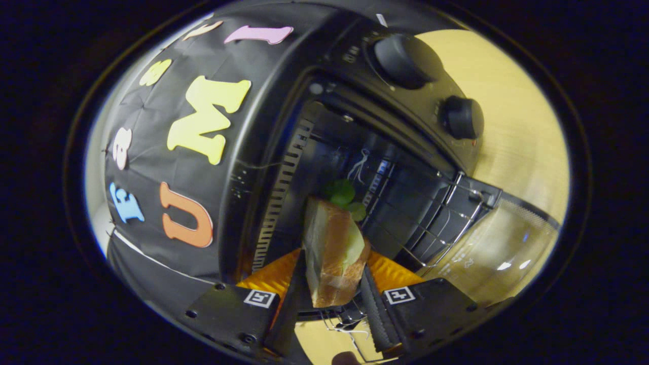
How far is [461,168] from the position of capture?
10.6 centimetres

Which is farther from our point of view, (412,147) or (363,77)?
(412,147)

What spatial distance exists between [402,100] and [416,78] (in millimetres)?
16

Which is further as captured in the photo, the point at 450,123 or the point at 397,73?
the point at 450,123

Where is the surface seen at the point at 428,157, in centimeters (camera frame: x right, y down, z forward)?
(7.1, -2.2, 10.0)

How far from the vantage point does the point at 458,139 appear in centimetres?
8.4

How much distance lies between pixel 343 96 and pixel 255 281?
0.415ft

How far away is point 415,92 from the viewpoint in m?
0.061

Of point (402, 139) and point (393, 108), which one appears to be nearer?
point (393, 108)

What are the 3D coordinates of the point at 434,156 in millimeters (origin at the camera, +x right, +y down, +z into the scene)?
(77, -23, 100)

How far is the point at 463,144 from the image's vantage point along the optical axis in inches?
3.56

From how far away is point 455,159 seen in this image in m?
0.097

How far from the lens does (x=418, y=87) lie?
57mm

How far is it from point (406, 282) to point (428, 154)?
0.099 meters

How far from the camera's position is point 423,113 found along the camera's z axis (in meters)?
0.068

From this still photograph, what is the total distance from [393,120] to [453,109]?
0.147 feet

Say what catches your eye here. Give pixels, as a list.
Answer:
- sandwich [332, 253]
- black toaster oven [324, 126]
- light wooden table [522, 132]
- glass door [502, 248]

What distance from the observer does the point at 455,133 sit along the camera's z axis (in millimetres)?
78
